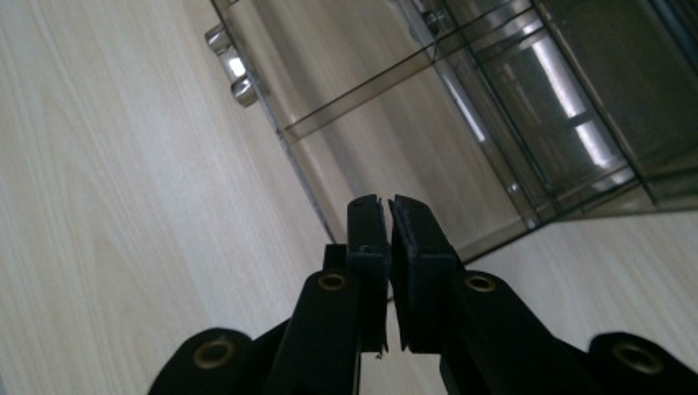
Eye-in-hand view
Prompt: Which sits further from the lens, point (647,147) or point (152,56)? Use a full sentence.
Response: Of the two, point (152,56) and point (647,147), the farther is point (152,56).

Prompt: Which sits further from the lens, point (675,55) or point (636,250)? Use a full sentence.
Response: Of the two, point (636,250) and point (675,55), the farther is point (636,250).

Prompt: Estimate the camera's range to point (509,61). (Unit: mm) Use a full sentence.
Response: Looking through the camera, point (509,61) is about 180 mm away.

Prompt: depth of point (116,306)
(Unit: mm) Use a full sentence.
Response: Point (116,306) has a depth from the camera of 177 mm.

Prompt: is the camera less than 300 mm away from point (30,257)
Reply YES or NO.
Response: YES

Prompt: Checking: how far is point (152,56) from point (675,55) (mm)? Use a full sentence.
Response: The distance from point (152,56) to point (675,55) is 214 mm.

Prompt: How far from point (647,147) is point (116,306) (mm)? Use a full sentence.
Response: The estimated distance from point (647,147) to point (116,306) is 224 mm.

